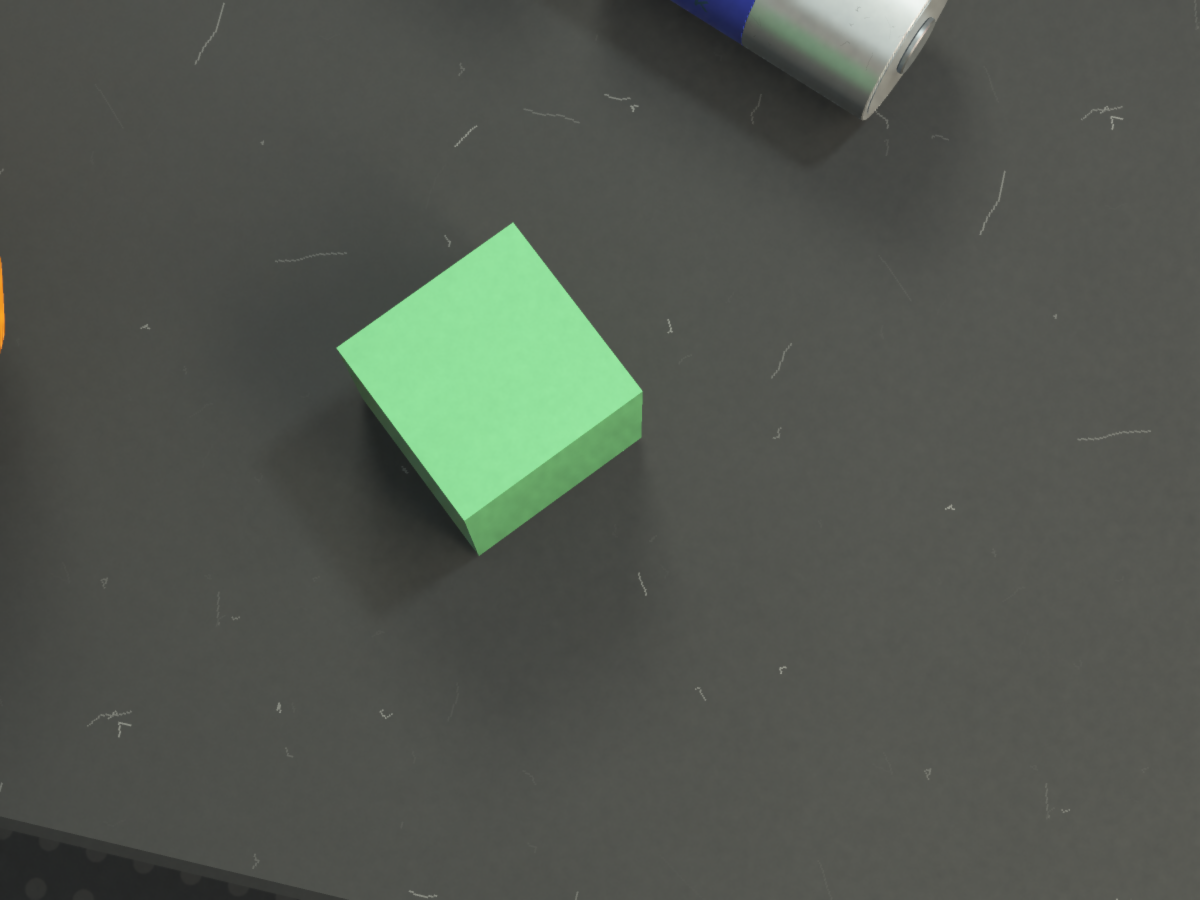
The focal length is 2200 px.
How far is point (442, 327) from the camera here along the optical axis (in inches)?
14.60

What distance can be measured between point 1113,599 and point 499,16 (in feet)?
0.521

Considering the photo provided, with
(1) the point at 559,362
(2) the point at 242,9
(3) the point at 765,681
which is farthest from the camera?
(2) the point at 242,9

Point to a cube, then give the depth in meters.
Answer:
(495, 388), 0.368 meters

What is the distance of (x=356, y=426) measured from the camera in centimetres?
40.5

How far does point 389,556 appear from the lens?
400 millimetres

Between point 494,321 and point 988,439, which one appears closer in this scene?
point 494,321

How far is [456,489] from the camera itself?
0.365 meters

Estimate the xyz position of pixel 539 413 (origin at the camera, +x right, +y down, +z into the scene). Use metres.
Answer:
(-0.010, -0.006, 0.368)

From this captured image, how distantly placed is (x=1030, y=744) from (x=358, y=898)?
0.122 m

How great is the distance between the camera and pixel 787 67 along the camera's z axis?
0.401 metres

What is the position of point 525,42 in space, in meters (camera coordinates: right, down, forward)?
(-0.014, -0.078, 0.420)

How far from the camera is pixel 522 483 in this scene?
0.369 m

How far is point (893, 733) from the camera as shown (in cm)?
39.3

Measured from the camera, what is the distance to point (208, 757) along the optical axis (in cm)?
39.3

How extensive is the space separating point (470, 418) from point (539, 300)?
0.077 ft

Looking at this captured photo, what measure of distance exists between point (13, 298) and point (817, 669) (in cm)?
16.4

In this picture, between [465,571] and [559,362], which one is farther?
[465,571]
